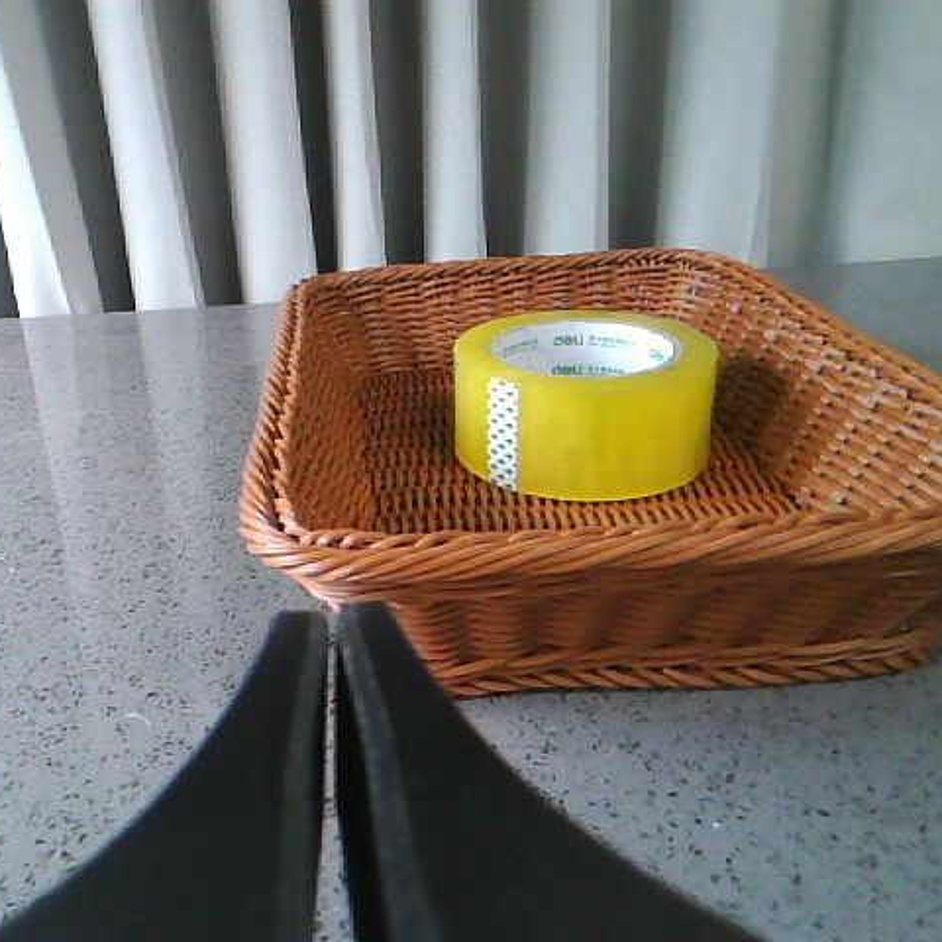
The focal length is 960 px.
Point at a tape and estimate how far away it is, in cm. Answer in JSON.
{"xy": [577, 403], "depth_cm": 38.2}
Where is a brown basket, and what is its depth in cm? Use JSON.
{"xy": [817, 554], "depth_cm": 26.4}
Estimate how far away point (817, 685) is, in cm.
30.8
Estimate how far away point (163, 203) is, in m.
0.74
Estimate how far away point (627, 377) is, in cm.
38.5
